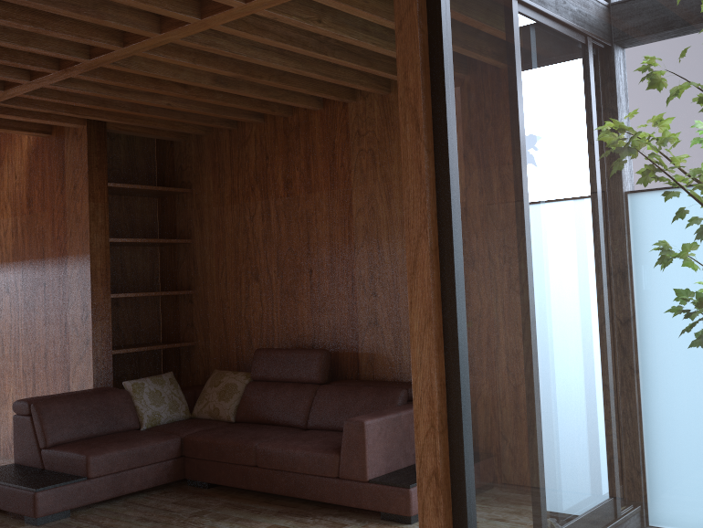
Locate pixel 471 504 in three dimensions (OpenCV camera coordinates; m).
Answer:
(0.40, 0.80, 2.69)

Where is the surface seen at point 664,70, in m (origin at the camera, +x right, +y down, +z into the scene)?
(0.89, -0.55, 2.24)

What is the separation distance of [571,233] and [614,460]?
2.25ft

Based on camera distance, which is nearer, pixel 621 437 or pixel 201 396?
pixel 621 437

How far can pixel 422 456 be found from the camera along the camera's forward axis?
2716 millimetres

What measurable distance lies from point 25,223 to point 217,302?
1512 mm

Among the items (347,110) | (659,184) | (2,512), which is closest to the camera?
(659,184)

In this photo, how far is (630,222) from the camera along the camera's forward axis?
2.31 metres

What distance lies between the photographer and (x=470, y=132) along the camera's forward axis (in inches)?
105

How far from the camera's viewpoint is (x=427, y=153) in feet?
8.90

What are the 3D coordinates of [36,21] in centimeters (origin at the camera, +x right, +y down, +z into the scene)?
(-134, -103, 351)

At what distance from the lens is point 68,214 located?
18.6 ft

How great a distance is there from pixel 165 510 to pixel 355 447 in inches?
44.8

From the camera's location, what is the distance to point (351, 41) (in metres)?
3.82

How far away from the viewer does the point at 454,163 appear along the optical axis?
2.72 metres

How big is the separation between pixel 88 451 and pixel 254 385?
43.6 inches

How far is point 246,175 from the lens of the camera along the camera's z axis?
574 centimetres

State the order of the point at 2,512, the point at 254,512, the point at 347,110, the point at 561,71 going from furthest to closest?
the point at 347,110 → the point at 2,512 → the point at 254,512 → the point at 561,71

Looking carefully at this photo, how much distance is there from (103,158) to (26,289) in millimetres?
1188

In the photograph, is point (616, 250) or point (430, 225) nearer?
point (616, 250)

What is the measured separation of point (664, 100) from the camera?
7.36 feet

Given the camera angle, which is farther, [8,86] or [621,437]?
[8,86]

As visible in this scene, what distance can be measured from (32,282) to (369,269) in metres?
2.57
